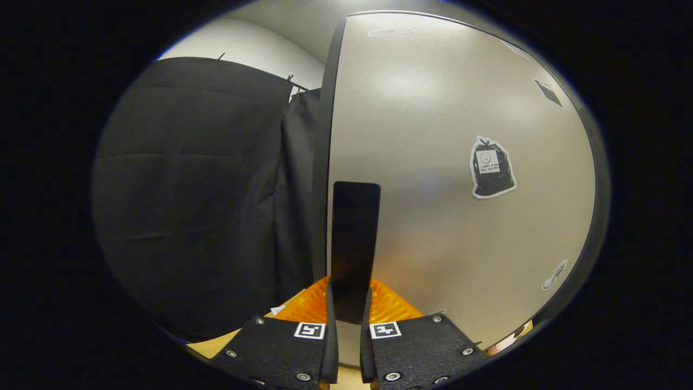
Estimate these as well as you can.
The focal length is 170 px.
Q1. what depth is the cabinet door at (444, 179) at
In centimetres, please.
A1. 12.3 centimetres

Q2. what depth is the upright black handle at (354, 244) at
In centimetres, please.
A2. 11.3 centimetres

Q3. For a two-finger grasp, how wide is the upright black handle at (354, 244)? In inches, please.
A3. 1.2 inches

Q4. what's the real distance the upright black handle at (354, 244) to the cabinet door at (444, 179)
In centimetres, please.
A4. 9.1 centimetres

